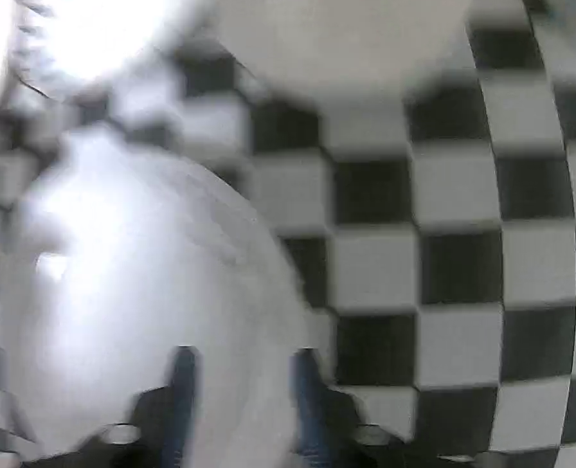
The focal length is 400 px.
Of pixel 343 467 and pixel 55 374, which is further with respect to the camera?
pixel 55 374

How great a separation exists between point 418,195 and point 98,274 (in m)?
0.187

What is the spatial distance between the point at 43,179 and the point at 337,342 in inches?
8.67

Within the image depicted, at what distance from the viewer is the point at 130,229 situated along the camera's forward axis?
0.718ft

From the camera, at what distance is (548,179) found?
0.565ft

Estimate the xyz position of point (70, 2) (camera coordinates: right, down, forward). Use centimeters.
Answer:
(-16.8, -19.2, 24.9)

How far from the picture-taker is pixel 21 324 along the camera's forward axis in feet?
0.740

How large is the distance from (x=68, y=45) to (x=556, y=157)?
12.76 inches

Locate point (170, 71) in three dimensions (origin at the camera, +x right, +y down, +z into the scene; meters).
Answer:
(-0.069, -0.100, 0.223)

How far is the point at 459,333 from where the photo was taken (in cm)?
17.7

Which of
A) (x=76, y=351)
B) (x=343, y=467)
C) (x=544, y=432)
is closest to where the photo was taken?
(x=343, y=467)

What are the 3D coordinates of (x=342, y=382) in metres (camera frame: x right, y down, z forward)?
(0.028, 0.073, 0.189)

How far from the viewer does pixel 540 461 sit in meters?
0.155

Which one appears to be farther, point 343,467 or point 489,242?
point 489,242

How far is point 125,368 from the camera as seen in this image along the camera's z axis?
21.4 cm

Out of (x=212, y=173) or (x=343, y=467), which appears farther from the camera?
(x=212, y=173)

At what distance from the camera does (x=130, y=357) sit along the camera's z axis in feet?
0.700

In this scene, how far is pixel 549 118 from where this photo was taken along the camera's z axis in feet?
0.568

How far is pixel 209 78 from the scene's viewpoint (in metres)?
0.218

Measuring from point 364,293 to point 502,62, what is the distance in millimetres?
147

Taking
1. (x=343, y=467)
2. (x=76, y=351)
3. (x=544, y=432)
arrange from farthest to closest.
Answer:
(x=76, y=351), (x=544, y=432), (x=343, y=467)

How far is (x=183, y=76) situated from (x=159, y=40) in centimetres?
3.7

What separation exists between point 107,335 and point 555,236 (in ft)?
0.835
